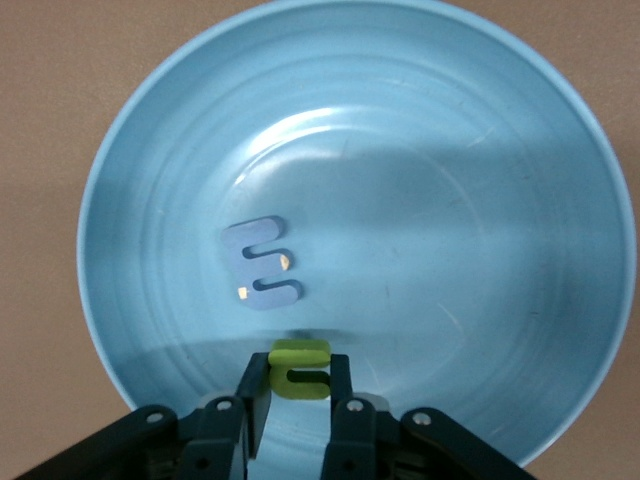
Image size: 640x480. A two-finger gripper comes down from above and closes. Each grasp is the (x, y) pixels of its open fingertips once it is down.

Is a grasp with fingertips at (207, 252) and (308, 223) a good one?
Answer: Yes

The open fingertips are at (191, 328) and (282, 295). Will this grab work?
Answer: No

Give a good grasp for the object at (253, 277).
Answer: [[213, 275], [317, 248]]

